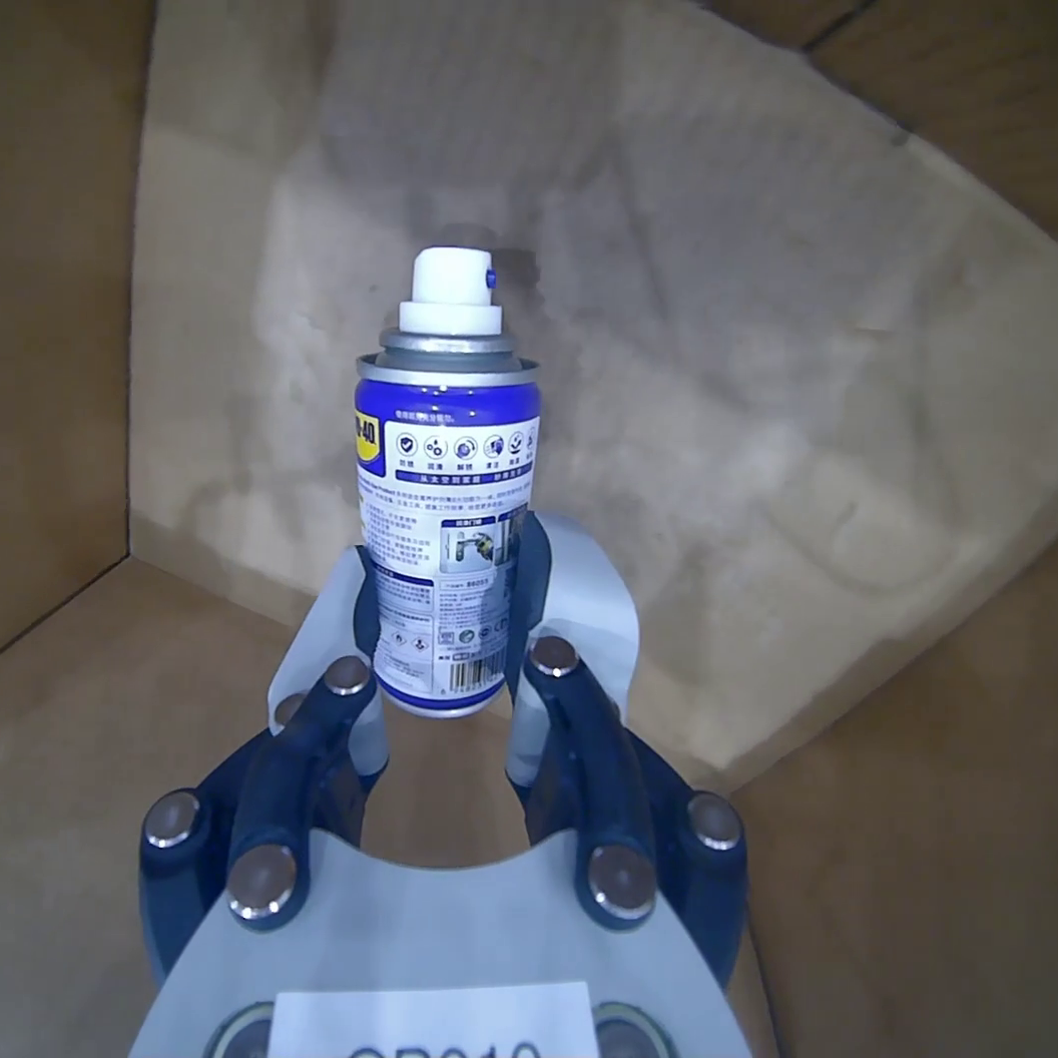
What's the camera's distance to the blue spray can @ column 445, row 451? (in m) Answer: 0.096
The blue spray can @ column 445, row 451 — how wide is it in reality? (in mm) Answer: 38
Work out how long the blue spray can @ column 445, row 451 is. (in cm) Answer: 10.5
